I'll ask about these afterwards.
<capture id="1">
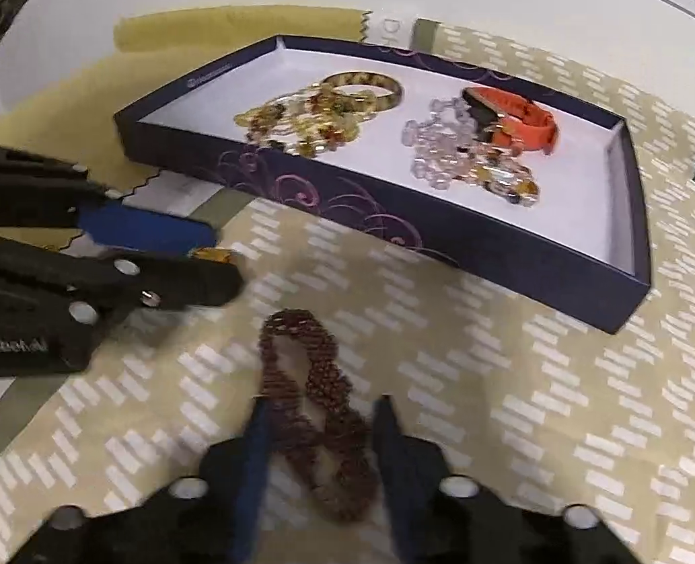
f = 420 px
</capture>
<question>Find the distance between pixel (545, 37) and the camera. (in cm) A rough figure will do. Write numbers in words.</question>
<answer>thirty centimetres</answer>
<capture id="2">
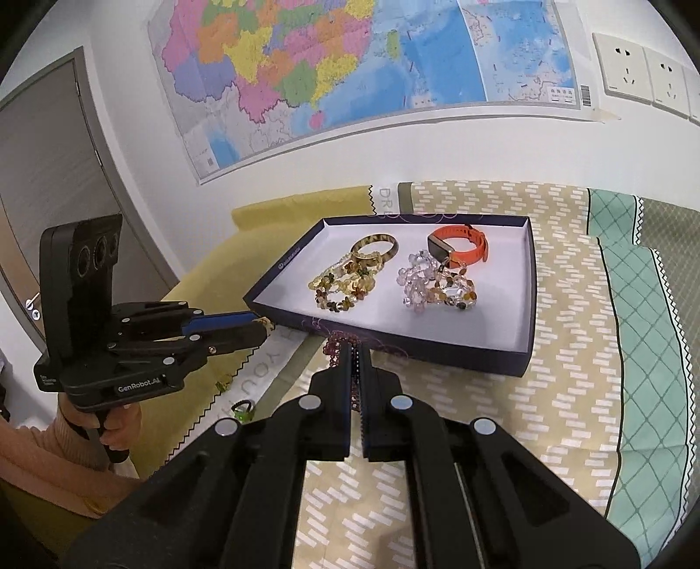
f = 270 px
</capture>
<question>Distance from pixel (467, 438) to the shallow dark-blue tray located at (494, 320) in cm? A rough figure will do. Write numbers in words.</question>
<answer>seventeen centimetres</answer>
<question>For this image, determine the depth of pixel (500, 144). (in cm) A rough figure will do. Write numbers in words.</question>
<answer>twenty-nine centimetres</answer>
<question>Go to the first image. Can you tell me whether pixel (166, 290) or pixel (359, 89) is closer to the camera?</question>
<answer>pixel (166, 290)</answer>
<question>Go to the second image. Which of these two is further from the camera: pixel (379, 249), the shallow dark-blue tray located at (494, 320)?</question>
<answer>pixel (379, 249)</answer>
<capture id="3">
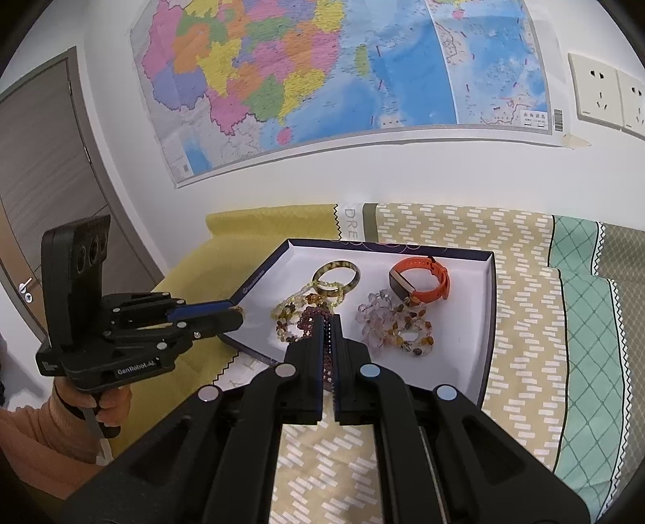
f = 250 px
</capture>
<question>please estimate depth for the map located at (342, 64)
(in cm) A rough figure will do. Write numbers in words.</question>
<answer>twenty-six centimetres</answer>
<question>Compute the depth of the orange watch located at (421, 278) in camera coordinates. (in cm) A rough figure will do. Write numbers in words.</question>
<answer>twenty-eight centimetres</answer>
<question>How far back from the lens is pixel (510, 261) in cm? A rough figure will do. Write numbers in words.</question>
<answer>twenty-four centimetres</answer>
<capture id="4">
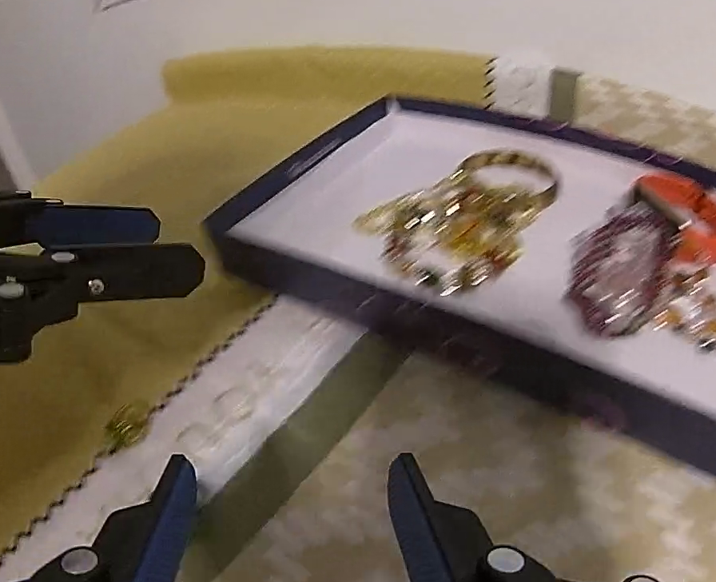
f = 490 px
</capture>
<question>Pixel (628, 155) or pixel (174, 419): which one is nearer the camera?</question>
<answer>pixel (174, 419)</answer>
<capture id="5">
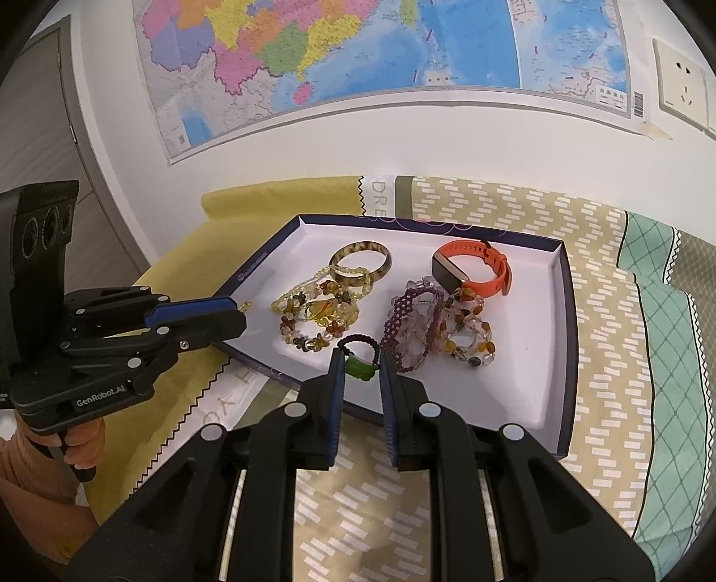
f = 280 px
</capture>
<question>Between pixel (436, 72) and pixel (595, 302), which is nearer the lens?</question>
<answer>pixel (595, 302)</answer>
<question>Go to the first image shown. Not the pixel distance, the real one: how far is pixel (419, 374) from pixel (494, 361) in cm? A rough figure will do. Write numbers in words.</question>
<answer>three centimetres</answer>
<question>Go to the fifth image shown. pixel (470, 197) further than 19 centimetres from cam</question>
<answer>yes</answer>
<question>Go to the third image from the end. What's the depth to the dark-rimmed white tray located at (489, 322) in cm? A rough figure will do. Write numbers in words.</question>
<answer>nineteen centimetres</answer>
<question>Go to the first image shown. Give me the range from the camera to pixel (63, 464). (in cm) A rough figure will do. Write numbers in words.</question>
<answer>eleven centimetres</answer>
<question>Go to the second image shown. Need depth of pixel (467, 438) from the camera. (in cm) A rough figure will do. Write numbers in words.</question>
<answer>seven centimetres</answer>
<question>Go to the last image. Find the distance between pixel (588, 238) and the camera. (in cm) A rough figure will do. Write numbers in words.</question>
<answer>twenty-three centimetres</answer>
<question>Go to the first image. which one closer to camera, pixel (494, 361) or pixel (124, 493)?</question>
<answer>pixel (124, 493)</answer>
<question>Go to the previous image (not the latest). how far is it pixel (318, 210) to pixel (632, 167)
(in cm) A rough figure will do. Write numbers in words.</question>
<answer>nineteen centimetres</answer>
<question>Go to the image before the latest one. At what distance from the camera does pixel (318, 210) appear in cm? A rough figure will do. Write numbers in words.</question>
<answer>twenty-eight centimetres</answer>
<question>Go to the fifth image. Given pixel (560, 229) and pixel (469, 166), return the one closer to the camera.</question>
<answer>pixel (560, 229)</answer>
